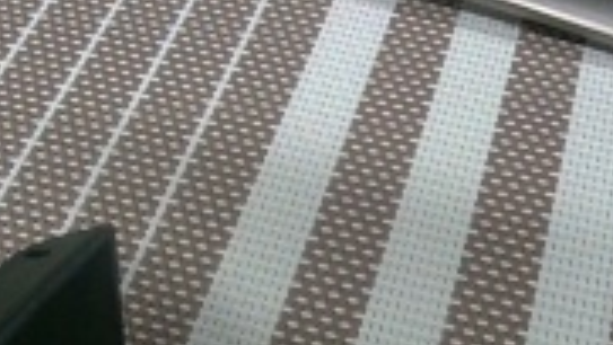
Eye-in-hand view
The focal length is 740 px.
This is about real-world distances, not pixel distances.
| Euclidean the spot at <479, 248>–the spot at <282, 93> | 42 mm |
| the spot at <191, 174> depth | 118 mm |
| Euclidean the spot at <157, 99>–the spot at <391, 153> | 40 mm |
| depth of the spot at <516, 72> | 125 mm |
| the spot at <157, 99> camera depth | 127 mm |
